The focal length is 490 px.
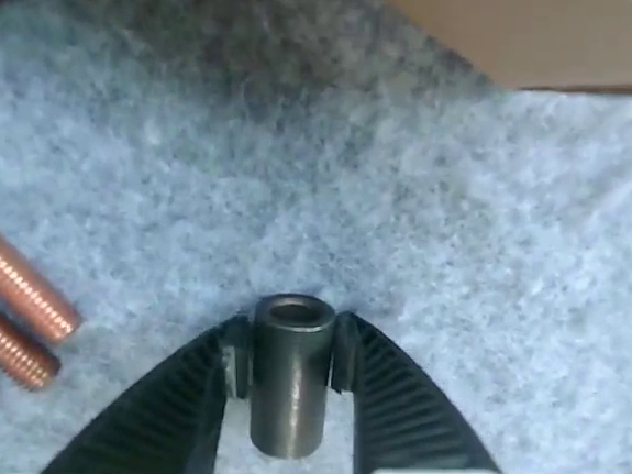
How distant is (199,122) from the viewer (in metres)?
0.103

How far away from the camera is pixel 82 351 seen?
118mm

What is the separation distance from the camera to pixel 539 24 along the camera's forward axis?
6.4 centimetres

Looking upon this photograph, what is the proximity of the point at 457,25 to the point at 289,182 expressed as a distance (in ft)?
0.146

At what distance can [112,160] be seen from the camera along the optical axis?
0.104 m

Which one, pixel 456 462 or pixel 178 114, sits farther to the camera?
pixel 178 114

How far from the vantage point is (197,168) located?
10.6cm

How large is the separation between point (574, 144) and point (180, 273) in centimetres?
9.2

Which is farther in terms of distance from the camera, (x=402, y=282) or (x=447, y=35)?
(x=402, y=282)

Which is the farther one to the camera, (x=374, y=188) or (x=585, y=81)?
(x=374, y=188)

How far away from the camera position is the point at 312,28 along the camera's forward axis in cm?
9.8

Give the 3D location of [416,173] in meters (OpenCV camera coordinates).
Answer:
(0.022, -0.014, 0.109)

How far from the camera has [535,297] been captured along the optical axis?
0.120 meters

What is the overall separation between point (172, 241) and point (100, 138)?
0.085ft

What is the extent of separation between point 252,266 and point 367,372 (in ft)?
0.115

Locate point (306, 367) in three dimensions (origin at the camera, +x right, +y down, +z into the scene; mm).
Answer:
(-2, 29, 108)

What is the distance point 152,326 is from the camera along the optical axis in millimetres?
117
